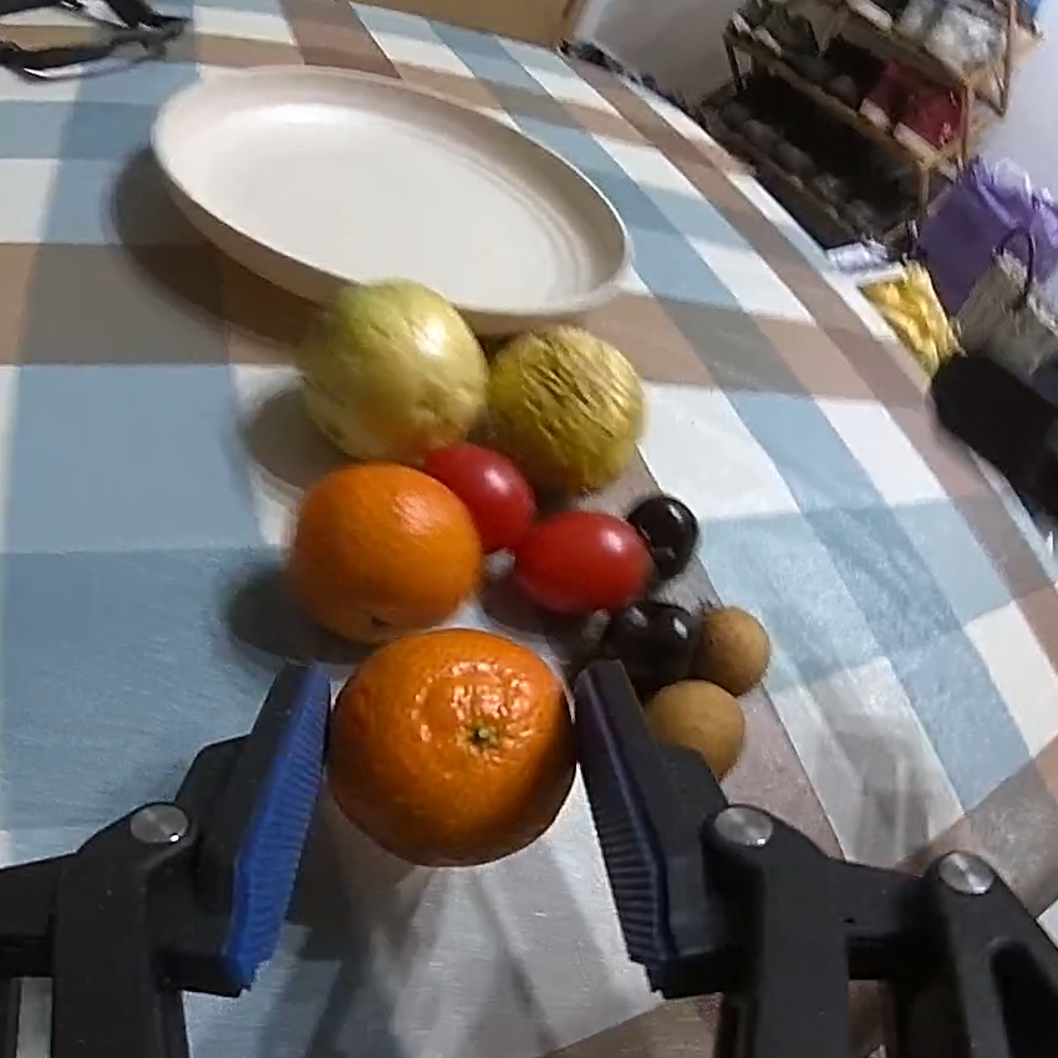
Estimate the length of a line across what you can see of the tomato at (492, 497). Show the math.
Physical span ≈ 2.8 cm
Edges: (452, 444), (522, 537)
Span in pixels = √((522 − 452)² + (537 − 444)²) = 116 px
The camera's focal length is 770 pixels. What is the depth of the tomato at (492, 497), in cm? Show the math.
Depth = focal length × physical span / span in pixels = 770 × 2.8 / 116 = 18.6 cm
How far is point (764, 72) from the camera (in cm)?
163.1
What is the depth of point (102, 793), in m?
0.129
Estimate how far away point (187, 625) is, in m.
0.160
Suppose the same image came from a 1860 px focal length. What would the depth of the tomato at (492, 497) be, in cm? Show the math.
Depth = focal length × physical span / span in pixels = 1860 × 2.8 / 116 = 44.9 cm
